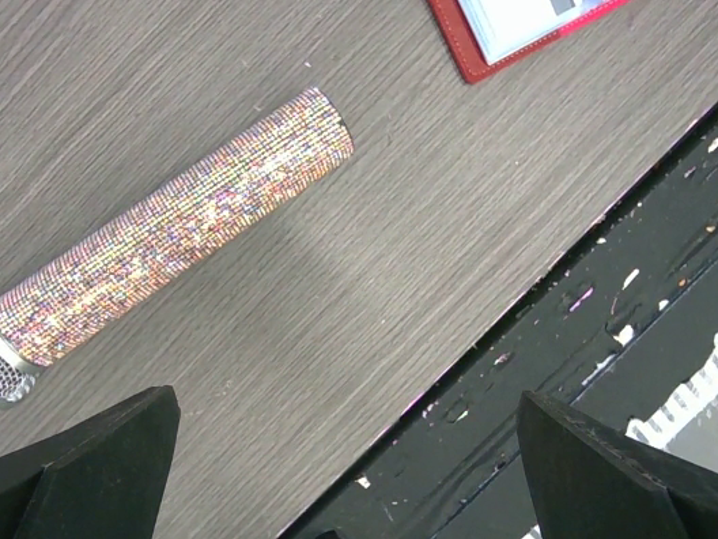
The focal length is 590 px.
[request] To drag the card holder at pixel 522,26 toward the centre of the photo, which way should it be pulled, right or left?
[reply] left
[request] Suppose the picture is rotated 180 degrees. Which side of the gripper would the glittery pink-brown microphone then be on, left or right?
[reply] right
